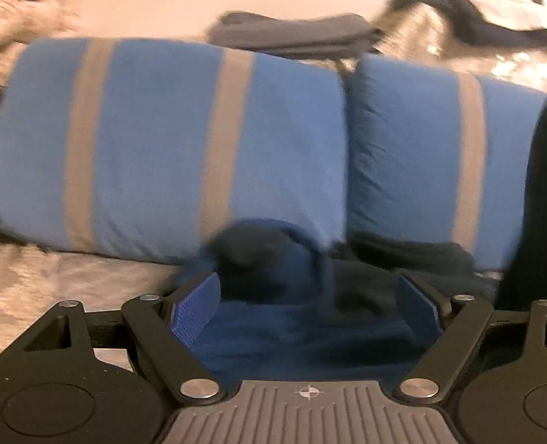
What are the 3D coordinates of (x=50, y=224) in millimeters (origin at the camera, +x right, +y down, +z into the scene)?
(-330, 9, 475)

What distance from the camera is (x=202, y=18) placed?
735 millimetres

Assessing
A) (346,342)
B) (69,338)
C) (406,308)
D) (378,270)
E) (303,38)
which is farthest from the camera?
(303,38)

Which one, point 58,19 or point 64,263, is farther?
point 58,19

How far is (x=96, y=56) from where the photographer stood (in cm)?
45.4

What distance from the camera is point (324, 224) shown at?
520 millimetres

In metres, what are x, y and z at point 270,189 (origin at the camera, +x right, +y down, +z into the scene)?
(-0.005, -0.043, 0.503)

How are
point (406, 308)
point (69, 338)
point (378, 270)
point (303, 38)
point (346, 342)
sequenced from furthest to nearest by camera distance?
point (303, 38)
point (378, 270)
point (346, 342)
point (406, 308)
point (69, 338)

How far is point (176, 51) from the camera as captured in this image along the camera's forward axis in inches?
18.82

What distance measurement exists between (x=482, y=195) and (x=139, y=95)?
527 millimetres

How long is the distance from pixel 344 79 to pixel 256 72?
0.153 metres

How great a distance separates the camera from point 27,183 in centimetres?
45.0

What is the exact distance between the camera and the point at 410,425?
0.051 metres

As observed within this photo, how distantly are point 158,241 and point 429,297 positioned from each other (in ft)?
1.485

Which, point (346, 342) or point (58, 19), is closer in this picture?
point (346, 342)

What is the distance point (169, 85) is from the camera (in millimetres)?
472

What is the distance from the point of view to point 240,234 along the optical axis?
386 millimetres

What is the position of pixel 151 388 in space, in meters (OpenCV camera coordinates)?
(-0.024, 0.032, 0.063)

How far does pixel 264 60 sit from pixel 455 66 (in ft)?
1.190

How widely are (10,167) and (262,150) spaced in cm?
38.1

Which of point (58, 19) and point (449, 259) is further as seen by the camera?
point (58, 19)

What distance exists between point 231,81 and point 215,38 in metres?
0.184

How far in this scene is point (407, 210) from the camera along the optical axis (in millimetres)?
518
